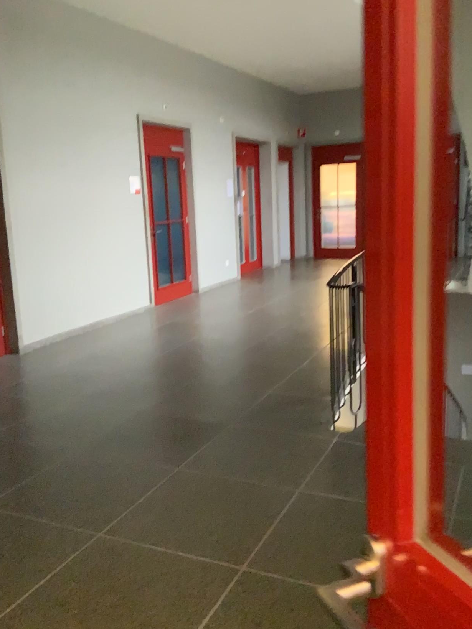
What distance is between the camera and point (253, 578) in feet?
7.74

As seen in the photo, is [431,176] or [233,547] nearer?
[431,176]

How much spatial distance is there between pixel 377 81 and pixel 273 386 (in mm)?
4212

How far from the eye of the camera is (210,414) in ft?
13.5

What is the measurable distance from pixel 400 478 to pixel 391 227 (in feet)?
0.79

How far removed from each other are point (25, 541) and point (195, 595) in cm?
86

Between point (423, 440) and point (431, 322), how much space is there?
13 cm

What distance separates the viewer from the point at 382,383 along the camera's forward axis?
0.60 m

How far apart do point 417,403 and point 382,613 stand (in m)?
0.24

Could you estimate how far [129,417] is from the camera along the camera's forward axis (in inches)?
162

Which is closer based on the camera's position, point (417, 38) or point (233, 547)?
point (417, 38)

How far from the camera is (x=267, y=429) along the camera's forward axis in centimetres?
382

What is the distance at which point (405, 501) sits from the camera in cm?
61

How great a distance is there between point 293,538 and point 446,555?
2.12 m

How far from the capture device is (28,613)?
7.31ft

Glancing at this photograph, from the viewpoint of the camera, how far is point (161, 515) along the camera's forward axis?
286 centimetres

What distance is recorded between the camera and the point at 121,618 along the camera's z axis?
7.15 feet

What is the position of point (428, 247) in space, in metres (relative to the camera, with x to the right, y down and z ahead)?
(0.19, -0.06, 0.59)

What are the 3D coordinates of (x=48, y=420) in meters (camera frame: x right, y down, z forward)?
(-1.24, 0.70, 4.09)

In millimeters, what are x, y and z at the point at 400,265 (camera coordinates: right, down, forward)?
(155, -47, 573)
